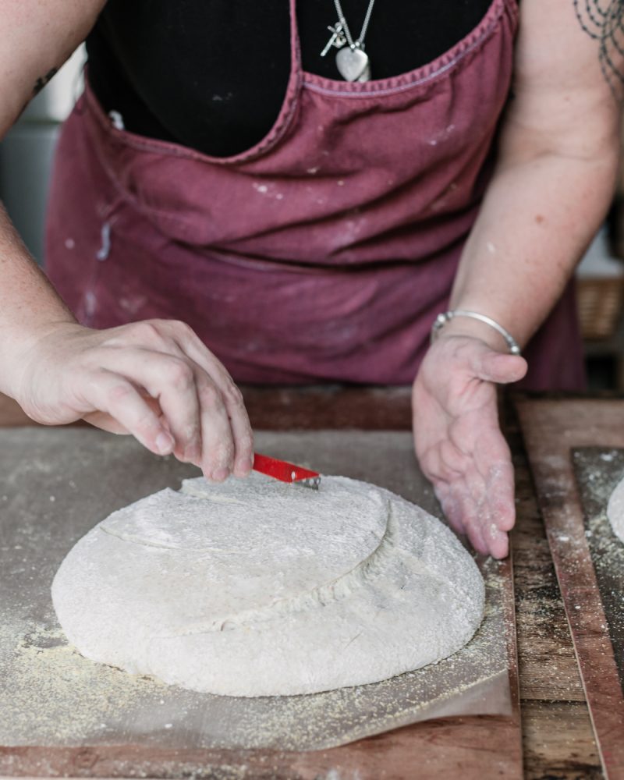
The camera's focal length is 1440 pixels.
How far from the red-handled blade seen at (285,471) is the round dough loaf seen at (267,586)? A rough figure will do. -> About 12 centimetres apart.
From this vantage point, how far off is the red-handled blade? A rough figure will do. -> Somewhere near 98 centimetres.
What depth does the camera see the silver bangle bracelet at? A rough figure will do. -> The silver bangle bracelet sits about 110 centimetres away.
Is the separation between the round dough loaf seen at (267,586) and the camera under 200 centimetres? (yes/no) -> Yes
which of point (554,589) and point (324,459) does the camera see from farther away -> Probably point (324,459).
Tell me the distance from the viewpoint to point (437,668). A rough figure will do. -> It's 88 centimetres away.
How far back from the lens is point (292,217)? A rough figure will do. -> Maybe 112 centimetres.
